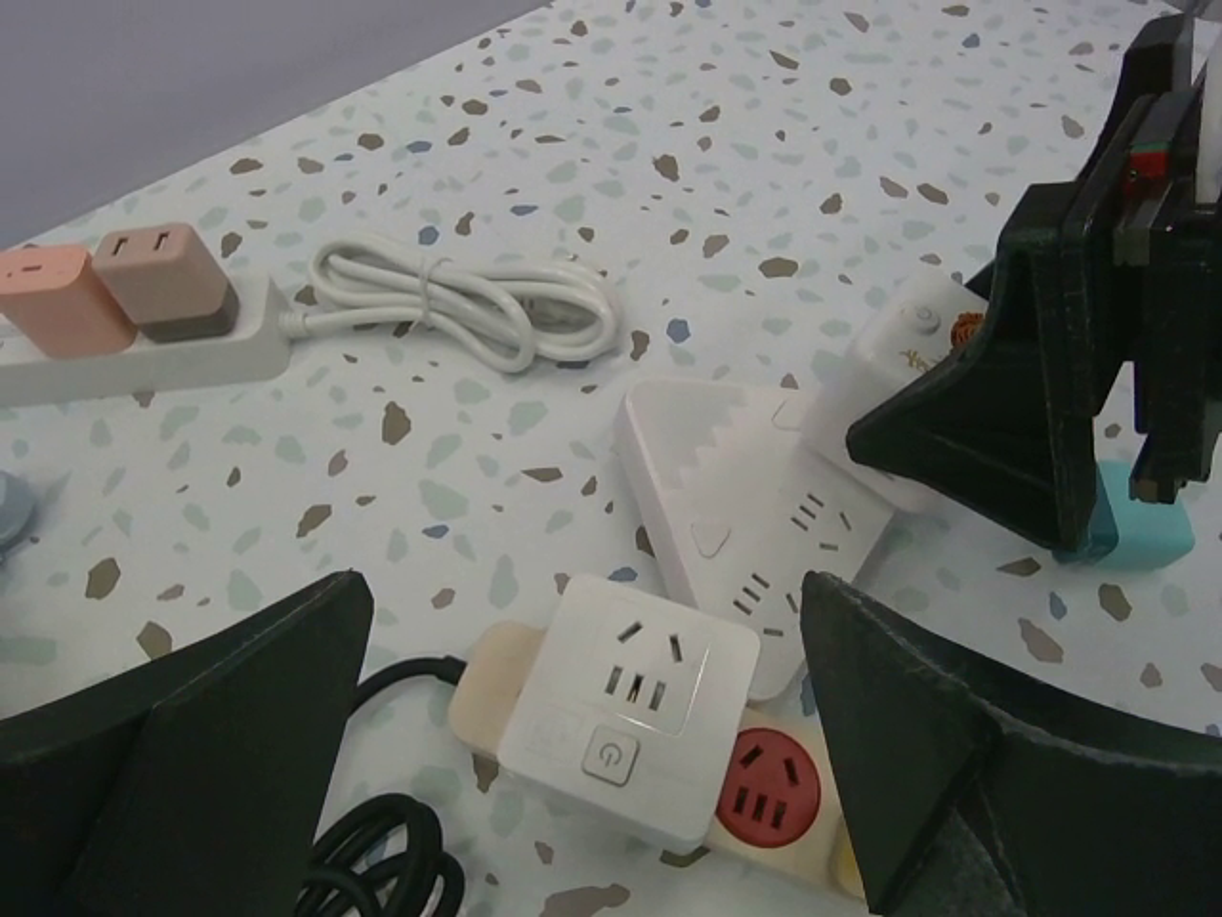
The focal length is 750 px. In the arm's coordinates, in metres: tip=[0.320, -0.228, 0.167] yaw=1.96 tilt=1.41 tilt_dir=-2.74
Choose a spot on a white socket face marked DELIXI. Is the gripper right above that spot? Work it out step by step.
White socket face marked DELIXI: at (625, 717)
Where the gripper would land: (603, 683)
Gap right in the image ≈ 0.006 m
Gap up in the image ≈ -0.009 m
Image right, in the arm's axes = (cos(yaw), sin(yaw)) = (cos(1.96), sin(1.96)) = (-0.379, 0.925)
Image up, in the arm's axes = (-sin(yaw), cos(yaw)) = (-0.925, -0.379)
Move = gap right * image right + gap up * image up = 0.006 * (-0.379, 0.925) + (-0.009) * (-0.925, -0.379) = (0.006, 0.009) m
New position = tip + move = (0.320, -0.228) + (0.006, 0.009) = (0.326, -0.219) m
Length of the move = sqrt(0.006^2 + 0.009^2) = 0.011 m
Lined up (within 0.02 m)? 0.011 < 0.02, so yes
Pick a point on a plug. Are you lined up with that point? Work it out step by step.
Plug: at (163, 276)
Where the gripper would land: (603, 683)
Gap right in the image ≈ -0.192 m
Gap up in the image ≈ 0.180 m
Image right, in the arm's axes = (cos(yaw), sin(yaw)) = (cos(1.96), sin(1.96)) = (-0.379, 0.925)
Image up, in the arm's axes = (-sin(yaw), cos(yaw)) = (-0.925, -0.379)
Move = gap right * image right + gap up * image up = -0.192 * (-0.379, 0.925) + 0.180 * (-0.925, -0.379) = (-0.094, -0.246) m
New position = tip + move = (0.320, -0.228) + (-0.094, -0.246) = (0.226, -0.474) m
Length of the move = sqrt((-0.094)^2 + (-0.246)^2) = 0.263 m
Lined up (within 0.02 m)? 0.263 >= 0.02, so no
